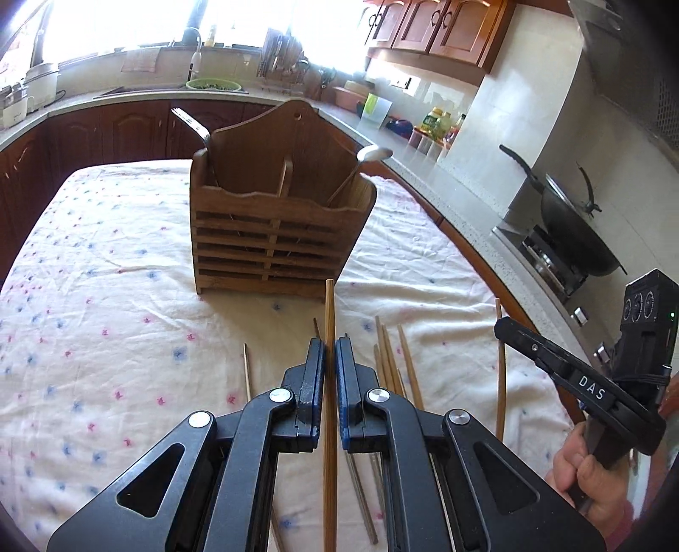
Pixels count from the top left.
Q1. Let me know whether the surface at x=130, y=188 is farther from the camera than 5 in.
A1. Yes.

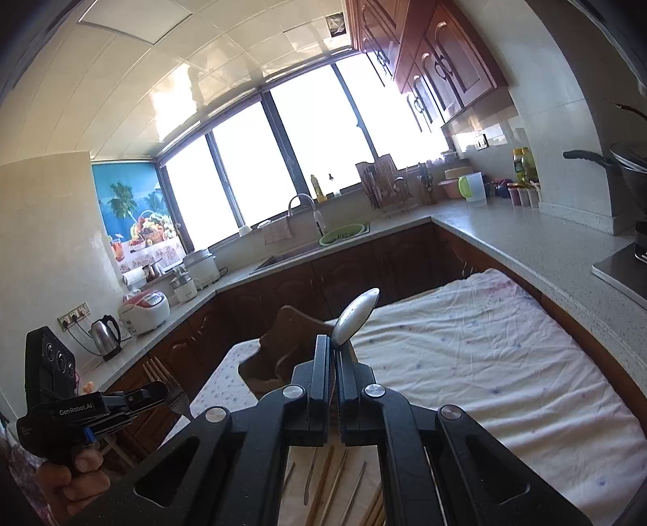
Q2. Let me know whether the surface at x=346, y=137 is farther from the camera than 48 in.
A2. Yes.

